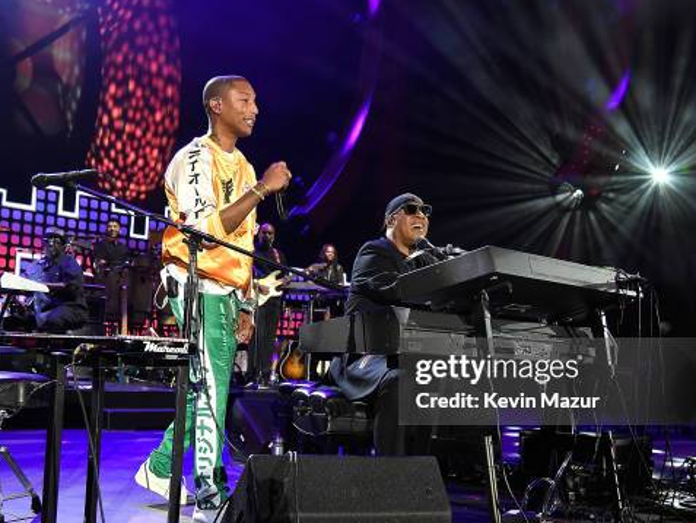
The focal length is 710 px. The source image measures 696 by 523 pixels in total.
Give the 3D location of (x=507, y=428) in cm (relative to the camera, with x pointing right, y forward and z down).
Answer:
(174, 786, 183)

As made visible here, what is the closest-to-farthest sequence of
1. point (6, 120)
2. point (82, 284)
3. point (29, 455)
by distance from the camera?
point (29, 455) < point (82, 284) < point (6, 120)

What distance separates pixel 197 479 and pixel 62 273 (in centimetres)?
640

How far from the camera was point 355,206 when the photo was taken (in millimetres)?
13142

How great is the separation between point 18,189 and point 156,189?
95.3 inches

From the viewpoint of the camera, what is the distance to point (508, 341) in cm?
304

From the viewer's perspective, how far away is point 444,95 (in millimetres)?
12644

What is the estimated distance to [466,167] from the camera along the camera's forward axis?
43.2 ft

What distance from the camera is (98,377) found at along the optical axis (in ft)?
9.29

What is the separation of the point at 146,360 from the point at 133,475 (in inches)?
91.0

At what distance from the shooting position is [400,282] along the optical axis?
2.84 meters

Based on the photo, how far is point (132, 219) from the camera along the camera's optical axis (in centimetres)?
1204

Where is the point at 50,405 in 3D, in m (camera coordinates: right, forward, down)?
(-0.98, 2.29, 0.47)

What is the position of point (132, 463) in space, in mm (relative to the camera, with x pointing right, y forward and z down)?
(-1540, 4997, 1441)

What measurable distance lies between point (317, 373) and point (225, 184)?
8.25 ft

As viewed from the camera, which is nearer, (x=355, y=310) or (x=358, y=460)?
(x=358, y=460)

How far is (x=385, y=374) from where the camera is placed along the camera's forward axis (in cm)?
330

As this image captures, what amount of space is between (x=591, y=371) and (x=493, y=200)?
1007 centimetres

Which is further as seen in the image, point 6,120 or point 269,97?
point 269,97

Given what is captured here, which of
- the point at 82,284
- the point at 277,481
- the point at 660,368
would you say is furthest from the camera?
the point at 82,284

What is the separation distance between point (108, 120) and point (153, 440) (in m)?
7.07

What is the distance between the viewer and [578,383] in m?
3.41

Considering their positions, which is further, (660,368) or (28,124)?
(28,124)
